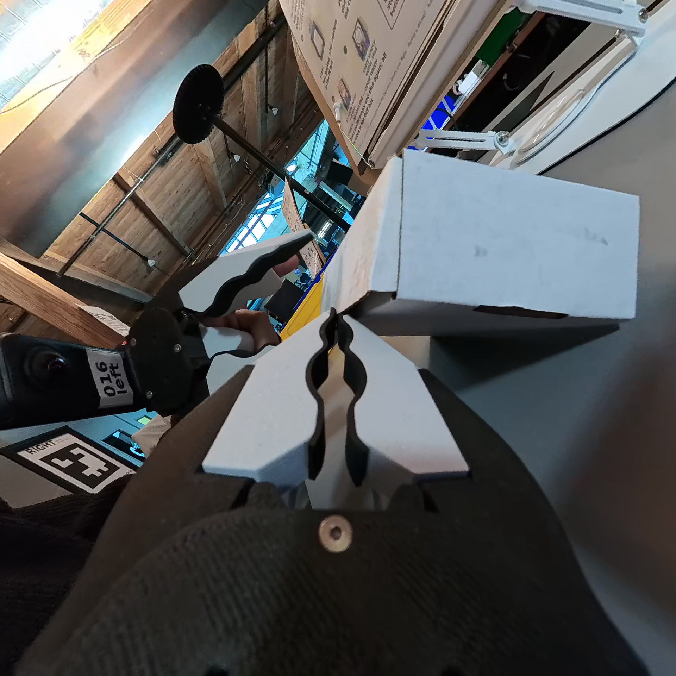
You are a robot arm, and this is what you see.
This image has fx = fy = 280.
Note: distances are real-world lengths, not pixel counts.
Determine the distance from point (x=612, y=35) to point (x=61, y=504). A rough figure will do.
80 cm
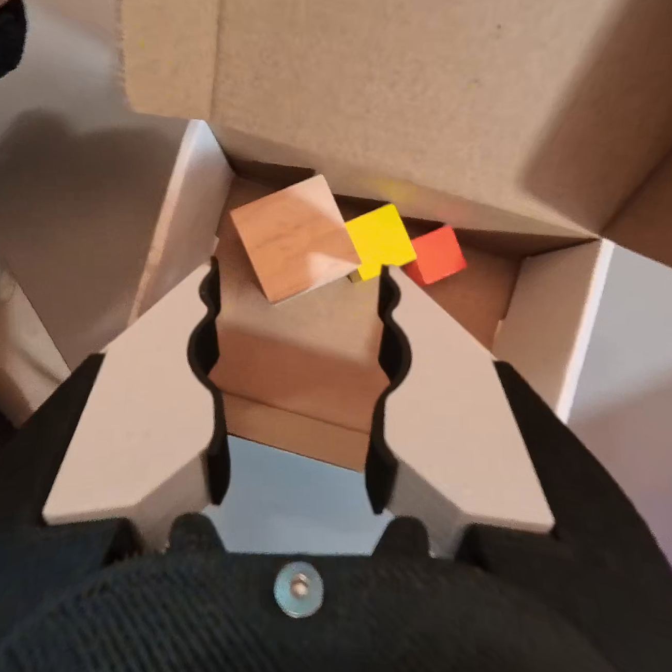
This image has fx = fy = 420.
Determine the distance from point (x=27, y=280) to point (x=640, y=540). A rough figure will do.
23 cm
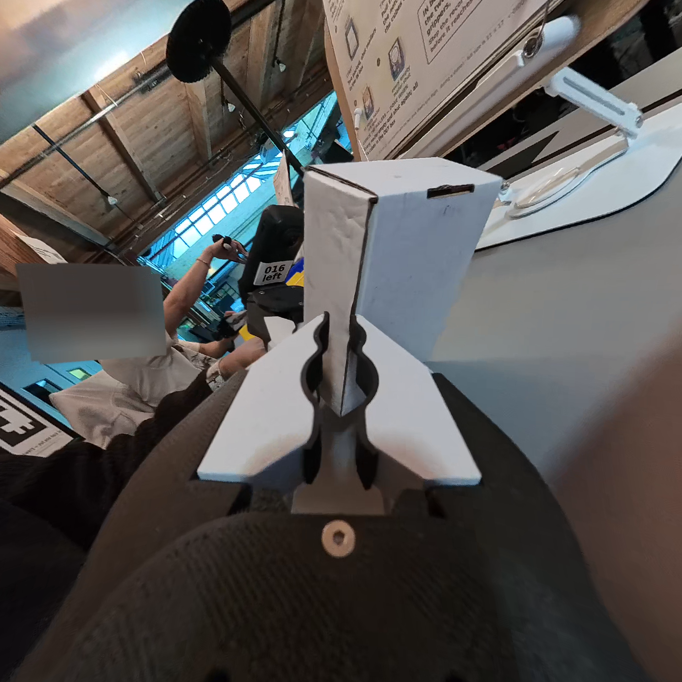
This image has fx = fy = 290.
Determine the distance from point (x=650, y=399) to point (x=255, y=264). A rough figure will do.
29 cm
